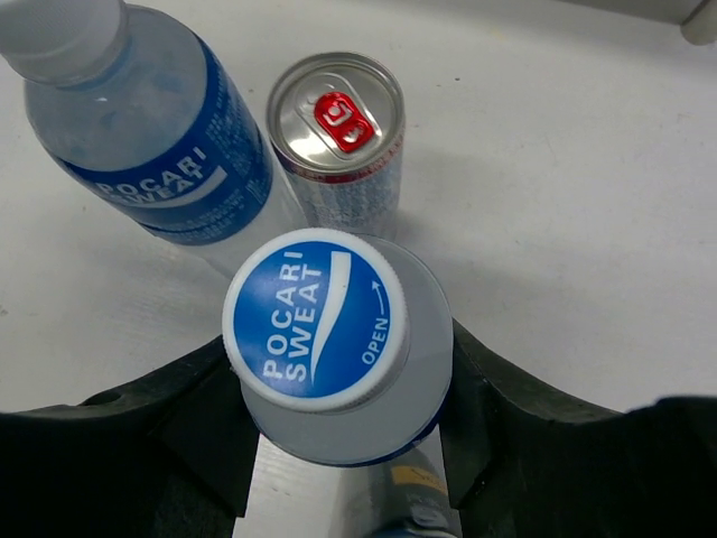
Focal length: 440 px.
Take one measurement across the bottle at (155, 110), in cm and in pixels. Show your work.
Actual size ≈ 5.7 cm
Endpoints: (69, 173), (220, 64)
Size in the image = sqrt((220 - 69)^2 + (173 - 64)^2) = 186 px
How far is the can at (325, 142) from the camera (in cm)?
16.1
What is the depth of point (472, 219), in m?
0.29
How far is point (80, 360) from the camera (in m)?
0.28
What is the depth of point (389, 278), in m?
0.07
